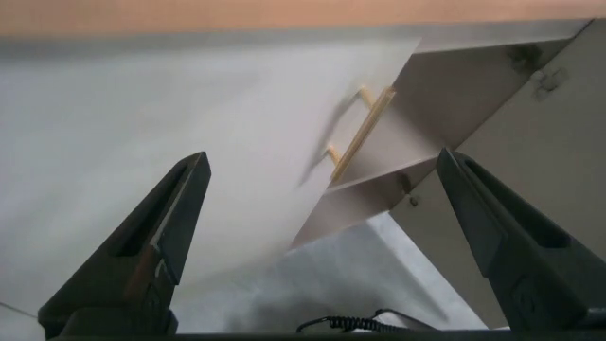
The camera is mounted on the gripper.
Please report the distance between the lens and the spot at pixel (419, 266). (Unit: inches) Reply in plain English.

In camera coordinates, the spot at pixel (419, 266) has a depth of 39.0 in.

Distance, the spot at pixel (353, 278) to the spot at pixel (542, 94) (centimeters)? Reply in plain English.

The actual distance between the spot at pixel (353, 278) and the spot at pixel (542, 94) is close to 64.4 cm.

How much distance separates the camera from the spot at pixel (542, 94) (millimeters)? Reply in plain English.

The distance from the camera to the spot at pixel (542, 94) is 520 mm.

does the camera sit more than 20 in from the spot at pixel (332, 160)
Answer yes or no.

No

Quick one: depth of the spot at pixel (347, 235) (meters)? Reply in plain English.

From where the picture was taken, the spot at pixel (347, 235) is about 0.985 m away.

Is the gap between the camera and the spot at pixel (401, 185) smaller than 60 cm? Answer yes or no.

No

